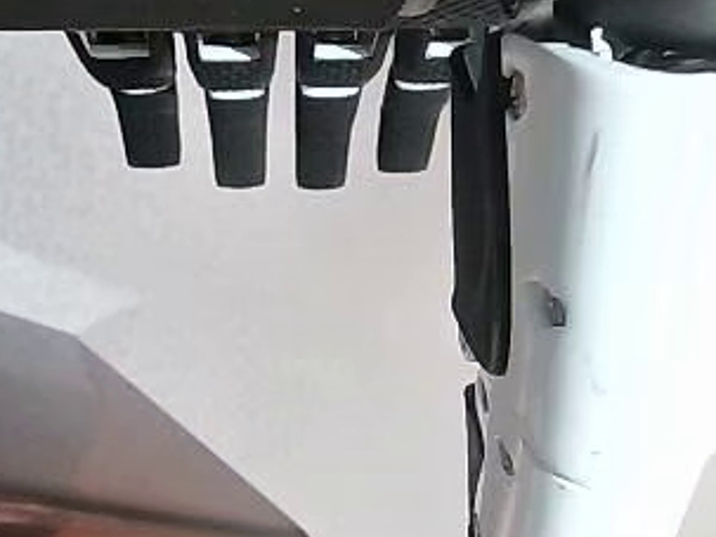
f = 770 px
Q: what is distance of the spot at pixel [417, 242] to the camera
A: Approximately 90.3 centimetres
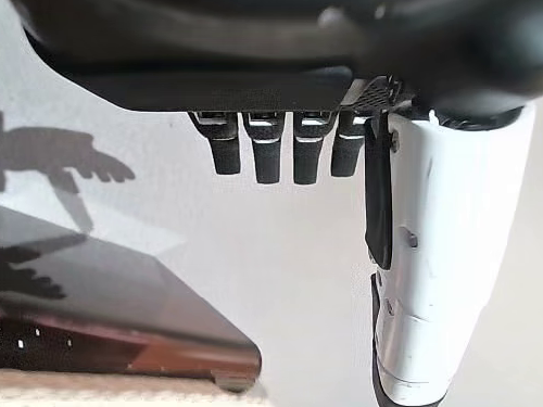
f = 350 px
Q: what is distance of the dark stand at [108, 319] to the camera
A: Approximately 25.4 centimetres
